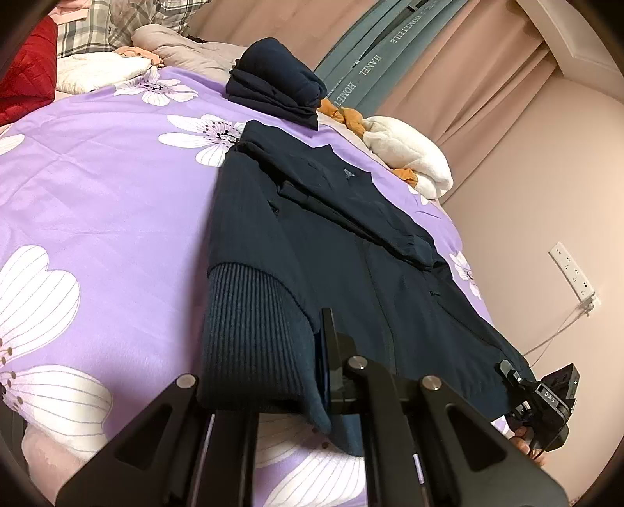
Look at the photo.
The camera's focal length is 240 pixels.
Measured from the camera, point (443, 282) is 46.5 centimetres away.
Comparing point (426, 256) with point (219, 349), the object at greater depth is point (426, 256).
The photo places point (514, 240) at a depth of 100.7 centimetres.
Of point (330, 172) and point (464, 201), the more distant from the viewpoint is point (464, 201).
